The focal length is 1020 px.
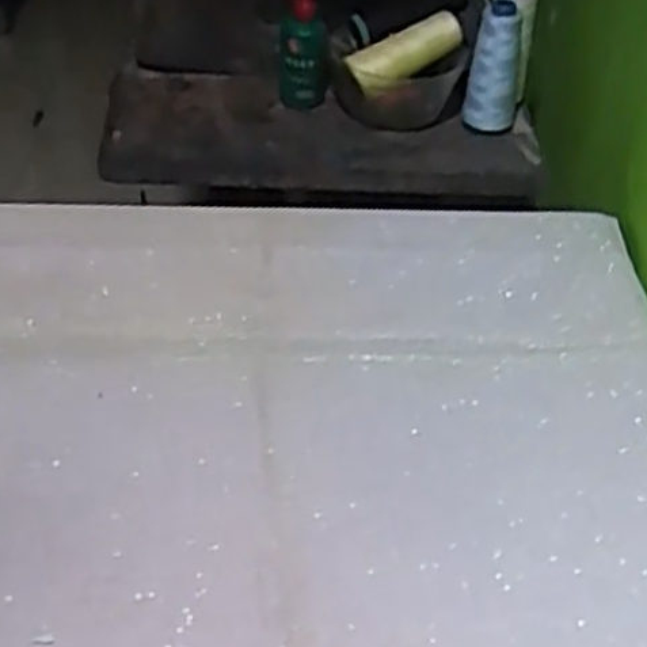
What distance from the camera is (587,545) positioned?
55.4 cm

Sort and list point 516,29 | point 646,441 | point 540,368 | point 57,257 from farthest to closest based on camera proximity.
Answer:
point 516,29
point 57,257
point 540,368
point 646,441

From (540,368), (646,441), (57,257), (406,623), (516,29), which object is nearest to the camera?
(406,623)

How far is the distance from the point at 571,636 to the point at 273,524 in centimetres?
17.3

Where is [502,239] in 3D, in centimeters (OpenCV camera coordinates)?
(13.6, -6.4, 77.1)

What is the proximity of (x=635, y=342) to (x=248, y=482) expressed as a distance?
28.1 centimetres

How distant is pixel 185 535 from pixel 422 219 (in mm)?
343

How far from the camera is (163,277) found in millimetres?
729

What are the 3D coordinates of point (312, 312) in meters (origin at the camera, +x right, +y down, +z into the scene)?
(-0.007, -0.007, 0.714)

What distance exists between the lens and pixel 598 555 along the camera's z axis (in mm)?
549

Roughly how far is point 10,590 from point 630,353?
1.352ft

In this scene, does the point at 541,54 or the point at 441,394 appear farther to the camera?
the point at 541,54

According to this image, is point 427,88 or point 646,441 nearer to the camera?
point 646,441

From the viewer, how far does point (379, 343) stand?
69.3 centimetres

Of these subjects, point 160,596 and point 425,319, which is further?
point 425,319

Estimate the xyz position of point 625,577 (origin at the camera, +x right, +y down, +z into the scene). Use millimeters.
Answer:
(164, 137, 536)

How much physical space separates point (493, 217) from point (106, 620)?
43.6 centimetres

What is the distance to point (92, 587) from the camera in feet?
1.75

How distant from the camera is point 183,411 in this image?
64.8 centimetres

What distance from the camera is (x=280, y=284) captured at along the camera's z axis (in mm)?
733

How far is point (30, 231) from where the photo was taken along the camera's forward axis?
2.527ft

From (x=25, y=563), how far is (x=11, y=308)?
9.40 inches

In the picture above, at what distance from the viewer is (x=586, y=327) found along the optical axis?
697mm
